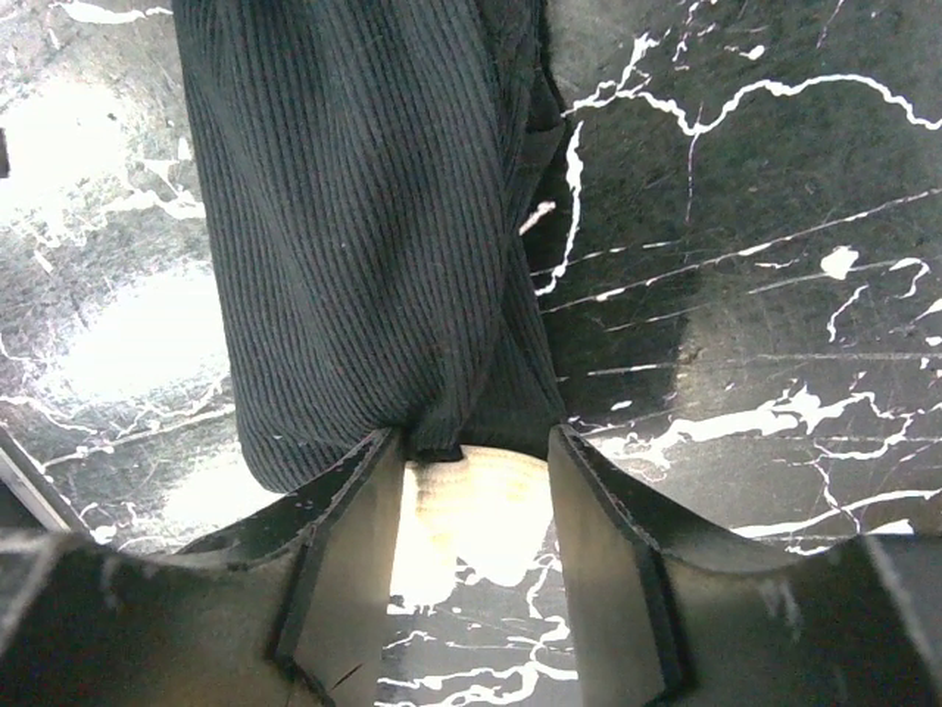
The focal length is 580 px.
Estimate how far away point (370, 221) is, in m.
0.118
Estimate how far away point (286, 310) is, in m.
0.137
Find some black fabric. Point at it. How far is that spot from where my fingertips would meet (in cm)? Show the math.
Where the fingertips would meet: pixel (469, 435), depth ≈ 14.9 cm
Black fabric: pixel (377, 136), depth ≈ 11.2 cm
Ahead = object depth − fingertip depth = 11.2 − 14.9 = -3.7 cm
Right of the fingertips ≈ -1.8 cm
Down from the fingertips ≈ -6.3 cm
Total distance = √(ahead² + right² + down²) = √((-3.7)² + (-1.8)² + (-6.3)²) = 7.5 cm
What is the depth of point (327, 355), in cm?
13.1
